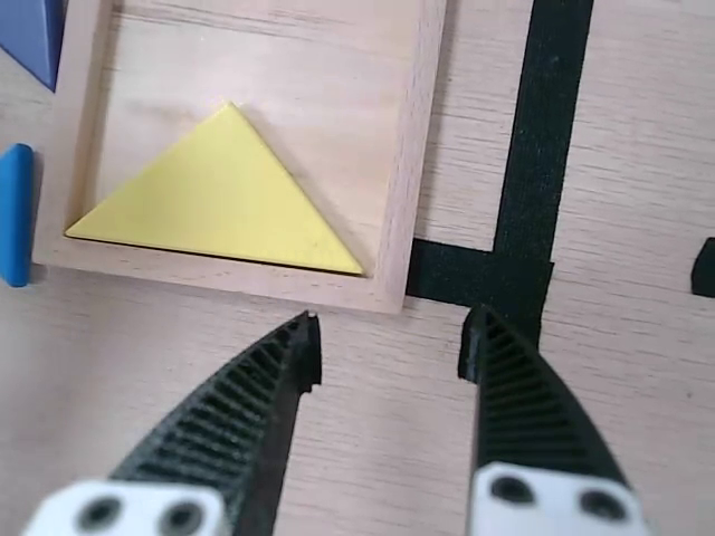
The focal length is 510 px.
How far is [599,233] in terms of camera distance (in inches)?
6.37

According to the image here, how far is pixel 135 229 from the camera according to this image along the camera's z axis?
6.35 inches

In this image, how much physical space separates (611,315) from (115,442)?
16.8 centimetres

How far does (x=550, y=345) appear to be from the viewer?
0.163 metres

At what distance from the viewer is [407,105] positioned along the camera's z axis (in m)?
0.160

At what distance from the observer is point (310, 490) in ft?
0.548

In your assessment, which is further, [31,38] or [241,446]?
[31,38]

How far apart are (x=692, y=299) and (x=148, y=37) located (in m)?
0.195

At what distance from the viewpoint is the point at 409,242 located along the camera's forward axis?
158 mm

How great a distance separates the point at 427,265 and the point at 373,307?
0.023 meters

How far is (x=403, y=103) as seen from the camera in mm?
160

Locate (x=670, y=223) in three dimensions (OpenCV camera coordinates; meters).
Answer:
(0.101, -0.012, 0.160)

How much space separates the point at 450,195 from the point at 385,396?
0.069 m

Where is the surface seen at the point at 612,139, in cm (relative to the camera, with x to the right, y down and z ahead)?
(8.3, -3.9, 16.2)

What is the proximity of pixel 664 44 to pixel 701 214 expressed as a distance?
0.182ft

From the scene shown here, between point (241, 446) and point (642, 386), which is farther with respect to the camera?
point (642, 386)

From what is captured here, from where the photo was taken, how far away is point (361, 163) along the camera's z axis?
6.49 inches

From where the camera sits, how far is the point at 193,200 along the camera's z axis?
6.29 inches

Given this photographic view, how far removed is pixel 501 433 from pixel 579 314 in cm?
8.8

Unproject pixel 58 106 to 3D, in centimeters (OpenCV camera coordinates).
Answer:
(-9.5, -5.0, 16.6)
